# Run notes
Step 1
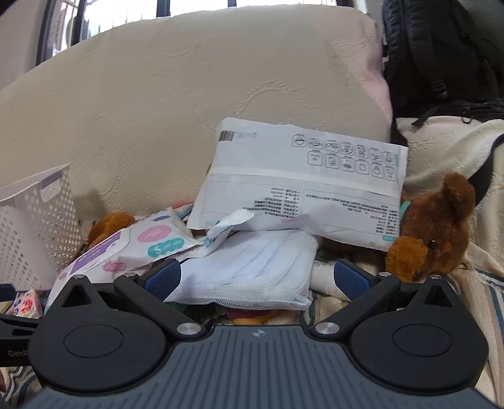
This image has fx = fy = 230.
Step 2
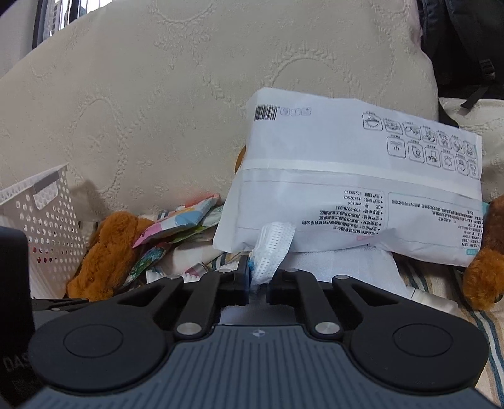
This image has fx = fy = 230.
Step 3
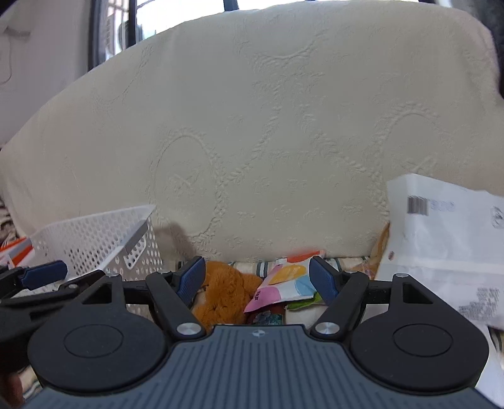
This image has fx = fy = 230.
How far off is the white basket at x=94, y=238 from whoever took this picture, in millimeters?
351

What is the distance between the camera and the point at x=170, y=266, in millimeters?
445

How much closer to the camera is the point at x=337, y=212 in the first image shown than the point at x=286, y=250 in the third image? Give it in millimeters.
129

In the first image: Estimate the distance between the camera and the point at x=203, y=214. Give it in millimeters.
252

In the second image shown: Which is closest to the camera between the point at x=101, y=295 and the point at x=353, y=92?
point at x=101, y=295

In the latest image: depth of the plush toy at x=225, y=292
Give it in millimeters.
297

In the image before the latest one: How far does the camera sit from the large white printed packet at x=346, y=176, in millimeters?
158

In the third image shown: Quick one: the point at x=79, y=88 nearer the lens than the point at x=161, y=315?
nope

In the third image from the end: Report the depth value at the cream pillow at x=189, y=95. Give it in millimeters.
420

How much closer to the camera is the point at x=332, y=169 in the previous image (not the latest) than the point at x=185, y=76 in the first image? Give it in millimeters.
253

